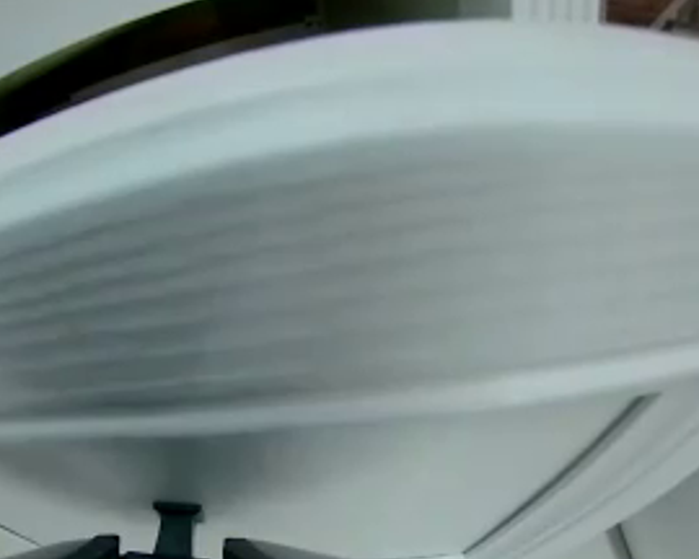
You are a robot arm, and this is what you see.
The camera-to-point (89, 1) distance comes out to 132 mm.
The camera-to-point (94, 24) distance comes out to 139 mm.
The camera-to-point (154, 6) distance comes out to 144 mm.
